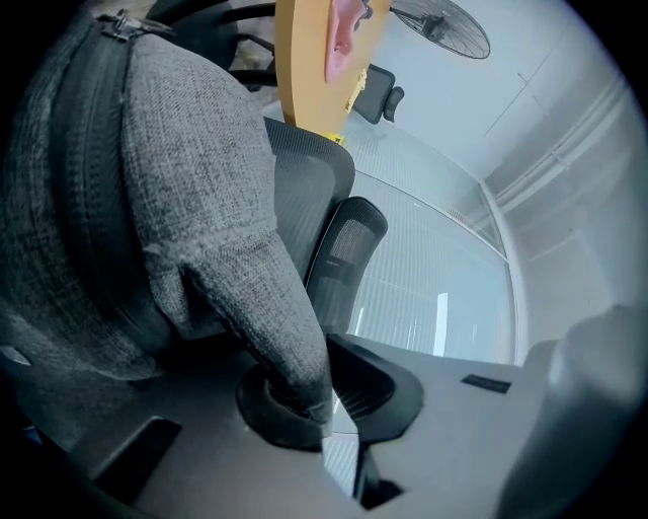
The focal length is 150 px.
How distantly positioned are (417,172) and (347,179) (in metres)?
0.90

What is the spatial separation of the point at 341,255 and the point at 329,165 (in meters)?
0.20

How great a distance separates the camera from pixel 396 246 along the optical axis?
61.3 centimetres

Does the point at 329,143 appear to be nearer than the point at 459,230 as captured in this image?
Yes

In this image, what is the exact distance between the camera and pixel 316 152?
26.5 centimetres

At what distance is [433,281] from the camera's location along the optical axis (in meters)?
0.59

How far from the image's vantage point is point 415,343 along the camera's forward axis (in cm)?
48.4

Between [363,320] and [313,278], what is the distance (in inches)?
10.50

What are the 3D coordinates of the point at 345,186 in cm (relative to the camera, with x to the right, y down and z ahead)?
(4.7, -16.1, 31.9)

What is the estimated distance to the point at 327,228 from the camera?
326 mm

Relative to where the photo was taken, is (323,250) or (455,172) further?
(455,172)

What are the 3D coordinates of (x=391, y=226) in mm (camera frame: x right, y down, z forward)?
(300, -143, 646)

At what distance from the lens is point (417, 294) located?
0.56 meters

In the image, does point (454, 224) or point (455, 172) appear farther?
point (455, 172)

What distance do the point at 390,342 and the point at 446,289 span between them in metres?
0.39

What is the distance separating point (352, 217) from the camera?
321 millimetres

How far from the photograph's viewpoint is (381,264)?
57.1 cm
